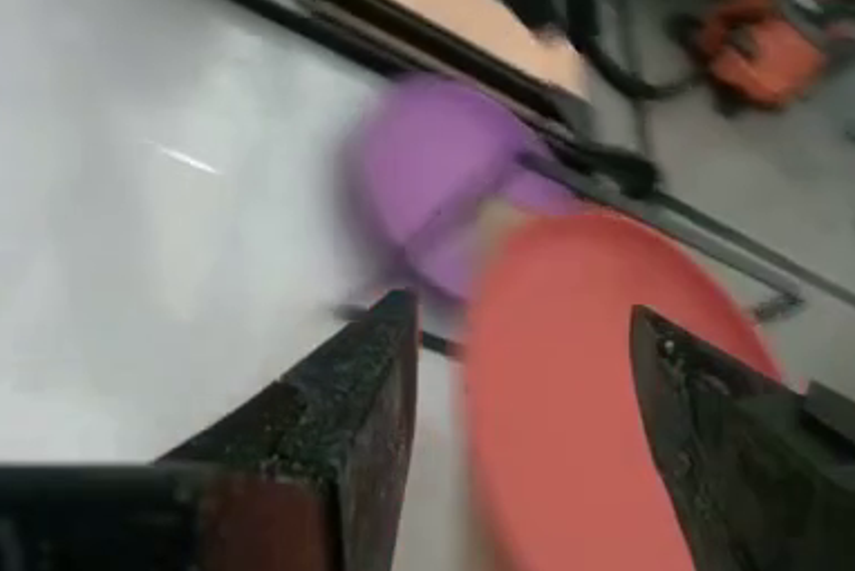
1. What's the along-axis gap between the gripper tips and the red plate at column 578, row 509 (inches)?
~4.8 inches.
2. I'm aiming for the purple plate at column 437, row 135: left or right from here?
Left.
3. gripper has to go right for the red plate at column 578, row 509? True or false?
True.
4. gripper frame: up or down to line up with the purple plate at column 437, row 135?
Down.
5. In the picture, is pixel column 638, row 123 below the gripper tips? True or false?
False.
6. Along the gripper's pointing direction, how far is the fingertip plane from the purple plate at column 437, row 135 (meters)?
~0.439 meters.
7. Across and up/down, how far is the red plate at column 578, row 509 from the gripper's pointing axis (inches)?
1.6 inches right, then 6.1 inches down.
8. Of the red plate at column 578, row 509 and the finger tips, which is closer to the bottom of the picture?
The red plate at column 578, row 509.
